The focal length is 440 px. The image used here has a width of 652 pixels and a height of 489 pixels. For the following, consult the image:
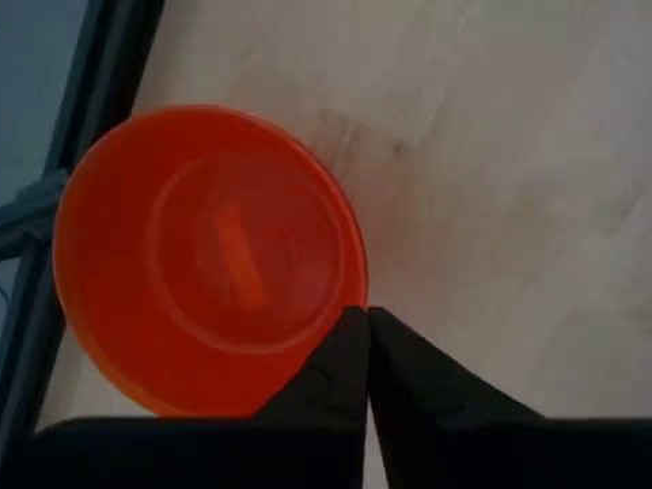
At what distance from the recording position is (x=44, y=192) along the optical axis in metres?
0.19

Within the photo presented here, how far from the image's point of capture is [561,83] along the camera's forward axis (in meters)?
0.17

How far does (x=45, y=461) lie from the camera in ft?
0.12

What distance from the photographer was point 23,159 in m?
1.05

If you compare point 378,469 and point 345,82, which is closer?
point 345,82

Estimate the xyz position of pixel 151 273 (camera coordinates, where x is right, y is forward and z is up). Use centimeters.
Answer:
(-7.7, 19.5, -1.3)

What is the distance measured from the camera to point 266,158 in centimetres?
18.7

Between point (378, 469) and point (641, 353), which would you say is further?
point (378, 469)

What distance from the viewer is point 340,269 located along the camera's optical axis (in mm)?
188

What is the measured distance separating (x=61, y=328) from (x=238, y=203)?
125mm

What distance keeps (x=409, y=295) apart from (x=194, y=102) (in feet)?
0.42

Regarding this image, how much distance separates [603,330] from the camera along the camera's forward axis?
0.18m

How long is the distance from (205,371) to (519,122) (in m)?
0.17

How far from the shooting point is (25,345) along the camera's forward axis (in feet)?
0.72

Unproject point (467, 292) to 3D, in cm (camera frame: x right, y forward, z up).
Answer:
(6.2, 19.0, -2.1)

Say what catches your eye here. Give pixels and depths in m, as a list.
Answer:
- small red bowl (205,258): 0.202 m

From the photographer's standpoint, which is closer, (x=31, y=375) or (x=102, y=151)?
(x=102, y=151)

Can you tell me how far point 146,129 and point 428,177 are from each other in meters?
0.11
